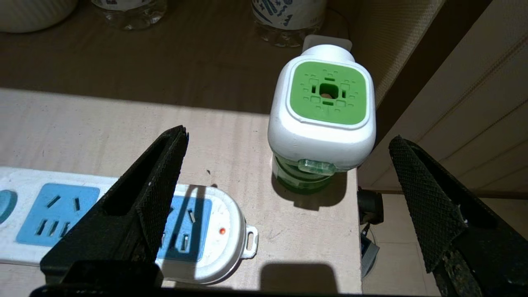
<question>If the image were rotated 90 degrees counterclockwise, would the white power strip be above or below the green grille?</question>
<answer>below</answer>
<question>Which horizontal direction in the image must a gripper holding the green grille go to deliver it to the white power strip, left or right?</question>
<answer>left</answer>
